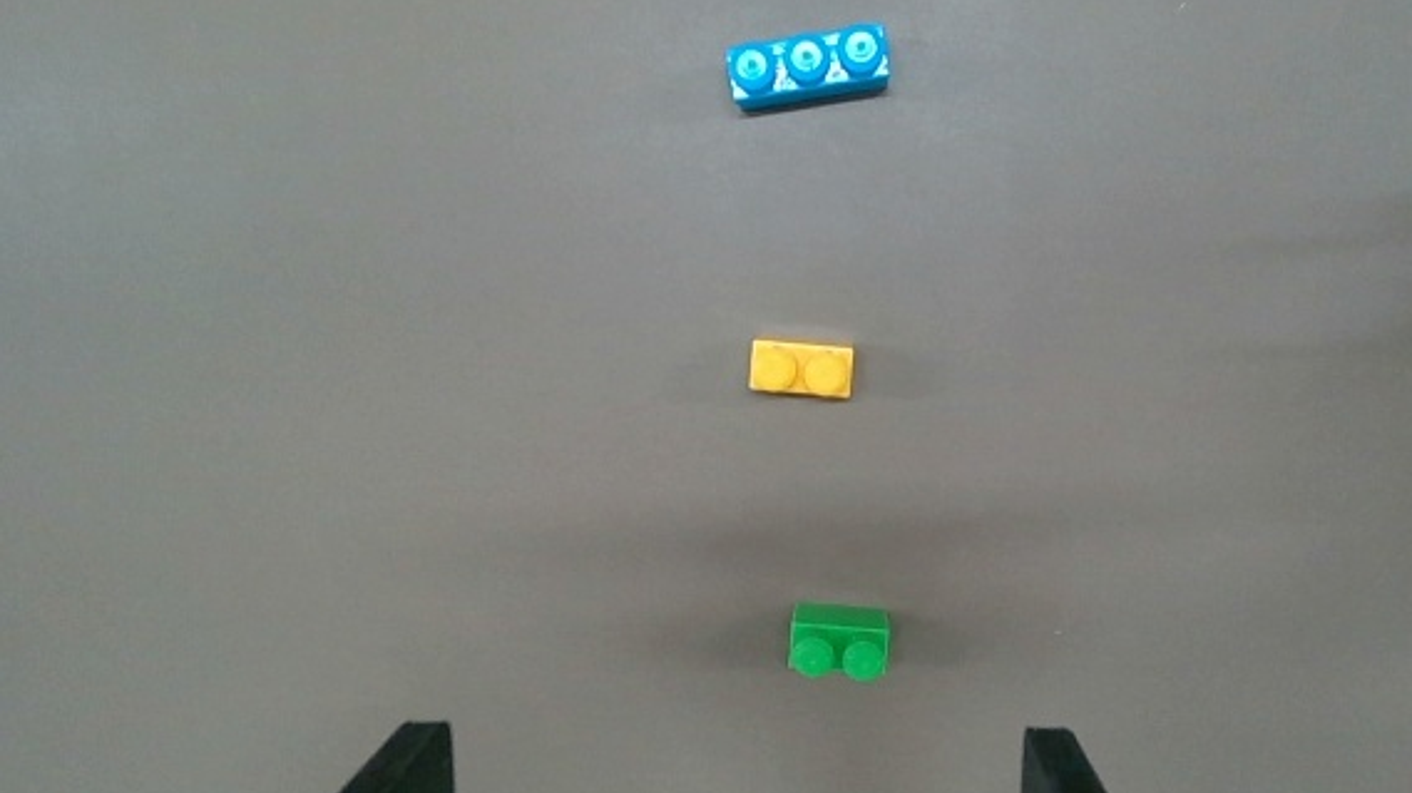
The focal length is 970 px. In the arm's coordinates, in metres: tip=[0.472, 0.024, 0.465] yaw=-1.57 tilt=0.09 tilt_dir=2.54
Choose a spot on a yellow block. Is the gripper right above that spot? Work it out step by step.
Yellow block: at (786, 366)
Spot straight below the gripper: (824, 368)
Gap right in the picture ≈ -0.022 m
Gap up in the picture ≈ 0.002 m
Picture right, in the arm's axes = (cos(yaw), sin(yaw)) = (cos(-1.57), sin(-1.57)) = (0.001, -1.000)
Picture up, in the arm's axes = (-sin(yaw), cos(yaw)) = (1.000, 0.001)
Move = gap right * picture right + gap up * picture up = -0.022 * (0.001, -1.000) + 0.002 * (1.000, 0.001) = (0.002, 0.022) m
New position = tip + move = (0.472, 0.024) + (0.002, 0.022) = (0.474, 0.046) m
Length of the move = sqrt(0.002^2 + 0.022^2) = 0.022 m
Lined up (within 0.02 m)? 0.022 >= 0.02, so no
